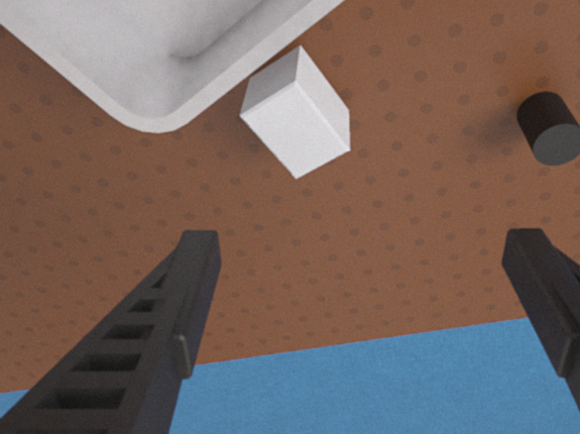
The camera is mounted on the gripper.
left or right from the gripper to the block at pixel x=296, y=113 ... Left.
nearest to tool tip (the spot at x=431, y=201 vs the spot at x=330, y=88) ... The spot at x=330, y=88.
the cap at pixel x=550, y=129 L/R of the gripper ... Right.
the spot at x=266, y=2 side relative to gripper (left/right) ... Left.
